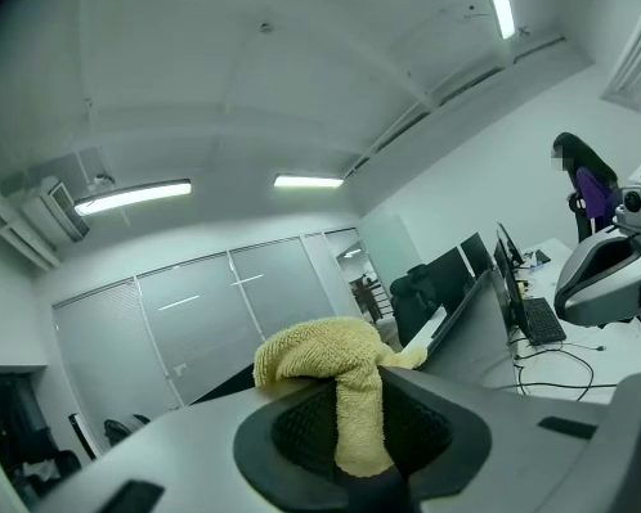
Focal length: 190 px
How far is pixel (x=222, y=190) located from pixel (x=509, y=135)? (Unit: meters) 4.388 m
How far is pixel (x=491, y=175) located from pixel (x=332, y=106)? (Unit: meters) 2.566 m
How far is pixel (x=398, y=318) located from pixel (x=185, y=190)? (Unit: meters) 2.459 m
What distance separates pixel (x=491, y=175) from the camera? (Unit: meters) 2.198 m
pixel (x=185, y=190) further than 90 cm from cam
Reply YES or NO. YES
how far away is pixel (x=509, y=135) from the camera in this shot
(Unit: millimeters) 1854 mm
